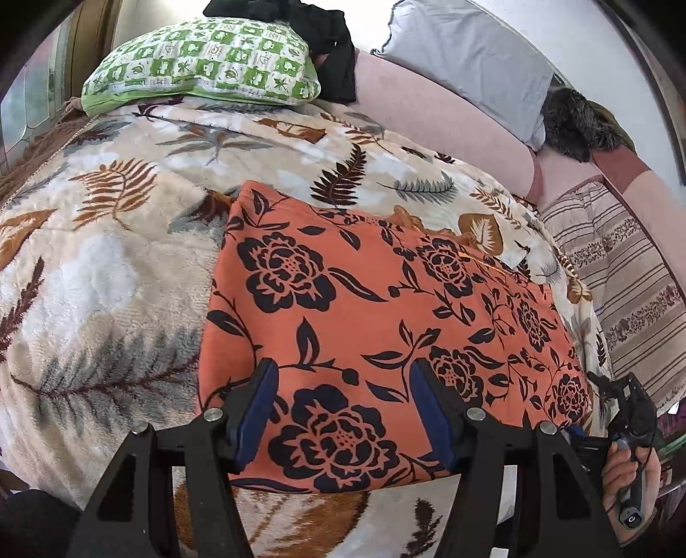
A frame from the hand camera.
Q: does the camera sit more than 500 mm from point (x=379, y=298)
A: no
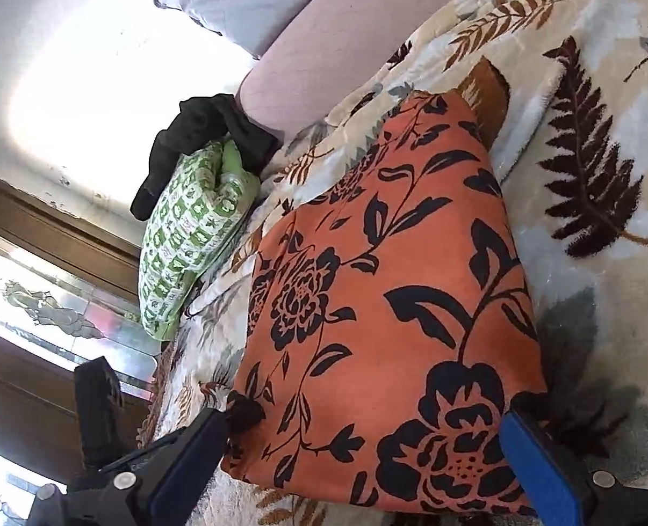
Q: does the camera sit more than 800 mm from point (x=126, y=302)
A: yes
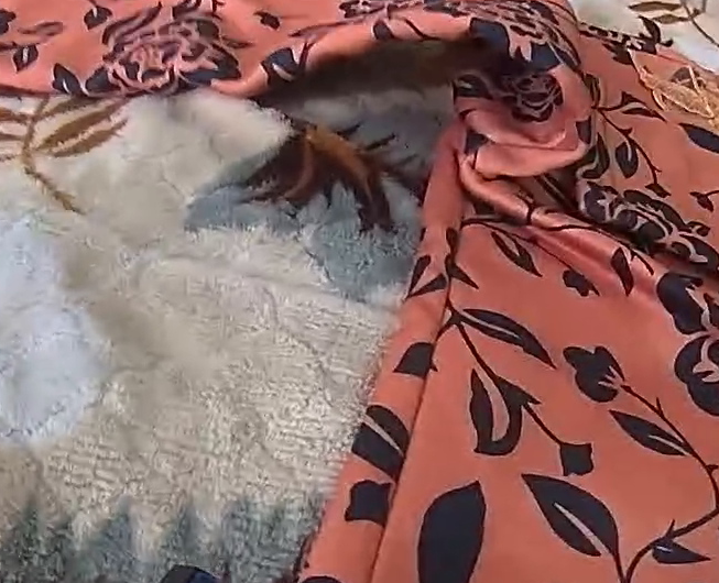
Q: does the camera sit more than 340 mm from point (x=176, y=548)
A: no
